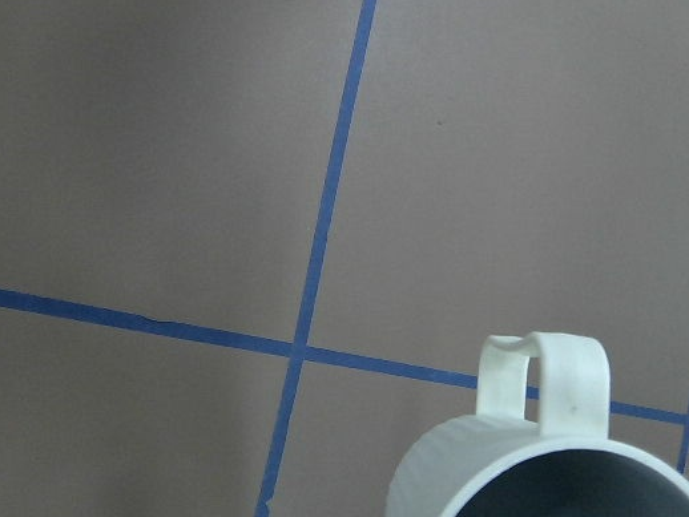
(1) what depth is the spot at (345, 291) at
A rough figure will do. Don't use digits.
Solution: Four hundred thirty-six millimetres.
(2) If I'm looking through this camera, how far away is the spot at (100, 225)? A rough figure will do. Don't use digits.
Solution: Three hundred seventy-eight millimetres.
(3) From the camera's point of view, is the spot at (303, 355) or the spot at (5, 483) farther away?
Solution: The spot at (303, 355).
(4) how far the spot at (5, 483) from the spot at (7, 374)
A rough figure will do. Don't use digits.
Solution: Sixty-three millimetres.
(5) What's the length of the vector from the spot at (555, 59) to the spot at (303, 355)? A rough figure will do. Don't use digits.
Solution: Three hundred fifteen millimetres.
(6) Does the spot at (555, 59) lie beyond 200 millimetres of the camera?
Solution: Yes.
